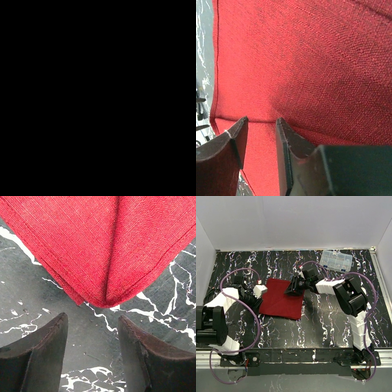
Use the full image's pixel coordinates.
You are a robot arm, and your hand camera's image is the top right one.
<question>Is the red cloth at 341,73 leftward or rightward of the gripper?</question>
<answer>Right.</answer>
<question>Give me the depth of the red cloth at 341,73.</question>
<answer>9.7 cm.</answer>
